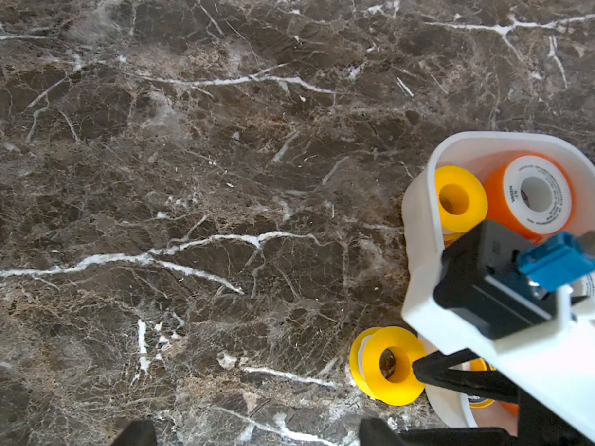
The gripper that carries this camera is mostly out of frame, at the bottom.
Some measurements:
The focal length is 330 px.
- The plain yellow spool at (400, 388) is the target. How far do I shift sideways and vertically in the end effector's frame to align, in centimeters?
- The sideways and vertical offset from the gripper's axis to the plain yellow spool at (400, 388) is 11.7 centimeters to the right and 12.6 centimeters down.
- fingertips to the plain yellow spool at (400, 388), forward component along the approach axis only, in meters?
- The along-axis distance from the fingertips to the plain yellow spool at (400, 388) works out to 0.126 meters.
